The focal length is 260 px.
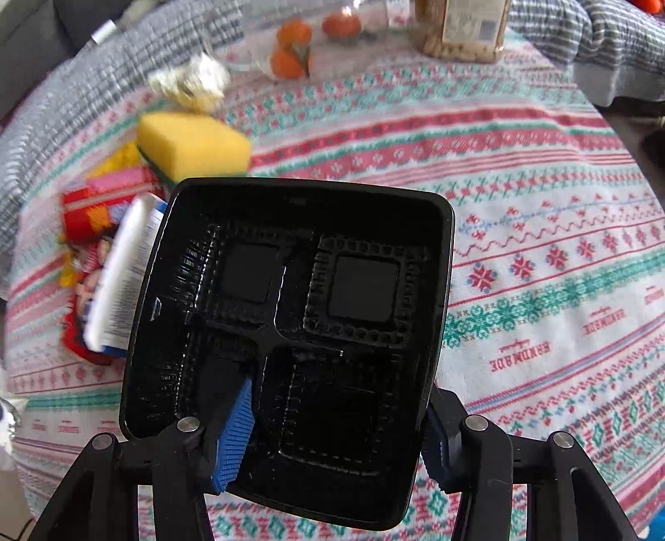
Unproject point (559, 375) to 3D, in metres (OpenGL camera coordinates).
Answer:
(0.133, -0.058, -0.116)

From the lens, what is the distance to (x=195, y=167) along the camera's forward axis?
15.0cm

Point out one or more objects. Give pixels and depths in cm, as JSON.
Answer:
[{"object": "black four-compartment tray", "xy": [299, 325], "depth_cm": 11.7}]

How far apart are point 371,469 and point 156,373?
0.361 feet

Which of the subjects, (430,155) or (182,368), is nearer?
(182,368)

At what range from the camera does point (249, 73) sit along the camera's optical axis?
0.228 m

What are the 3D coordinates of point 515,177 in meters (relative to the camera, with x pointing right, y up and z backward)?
(0.125, 0.066, -0.153)

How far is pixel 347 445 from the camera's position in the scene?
0.105 meters

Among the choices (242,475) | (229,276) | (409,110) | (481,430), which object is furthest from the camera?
(409,110)

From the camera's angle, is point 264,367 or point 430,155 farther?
point 430,155

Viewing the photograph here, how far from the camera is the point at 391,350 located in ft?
0.353

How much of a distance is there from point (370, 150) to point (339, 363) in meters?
0.139

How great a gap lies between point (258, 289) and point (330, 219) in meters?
0.045

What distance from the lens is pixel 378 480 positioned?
97 mm

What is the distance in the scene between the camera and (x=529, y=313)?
130 millimetres

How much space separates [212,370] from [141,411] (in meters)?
0.045

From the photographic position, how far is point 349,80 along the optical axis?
0.661 ft

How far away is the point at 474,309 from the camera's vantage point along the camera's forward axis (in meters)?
0.138
